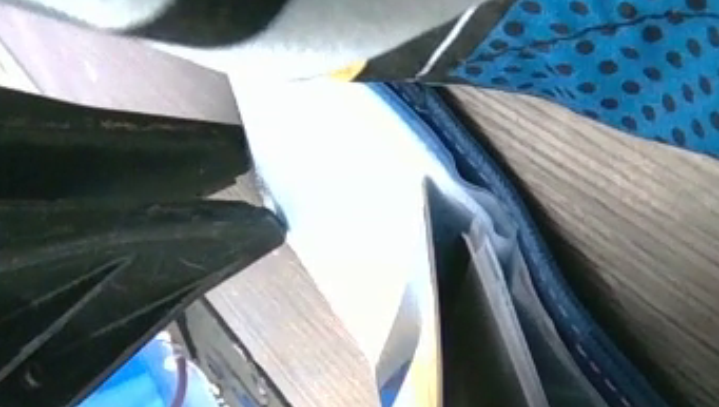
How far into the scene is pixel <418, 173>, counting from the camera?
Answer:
~0.153 metres
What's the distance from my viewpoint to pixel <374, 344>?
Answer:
~0.211 metres
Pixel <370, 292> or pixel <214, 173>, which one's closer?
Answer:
pixel <370, 292>
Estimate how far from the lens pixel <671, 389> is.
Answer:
~0.119 metres
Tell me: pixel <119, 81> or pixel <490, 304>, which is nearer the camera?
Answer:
pixel <490, 304>
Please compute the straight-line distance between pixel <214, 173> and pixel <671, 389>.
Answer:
~0.147 metres
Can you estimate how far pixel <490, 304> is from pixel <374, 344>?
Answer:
~0.081 metres
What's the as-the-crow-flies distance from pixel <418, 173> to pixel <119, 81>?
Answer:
~0.255 metres
